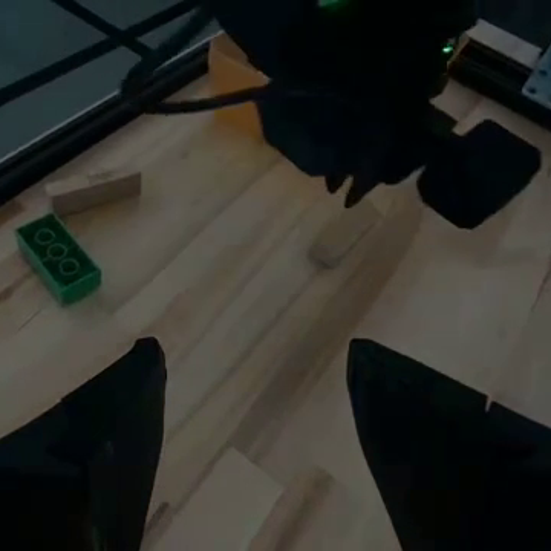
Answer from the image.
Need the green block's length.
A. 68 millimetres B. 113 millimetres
A
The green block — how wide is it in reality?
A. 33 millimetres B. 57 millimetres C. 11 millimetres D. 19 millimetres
A
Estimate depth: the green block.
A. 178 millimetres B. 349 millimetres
B
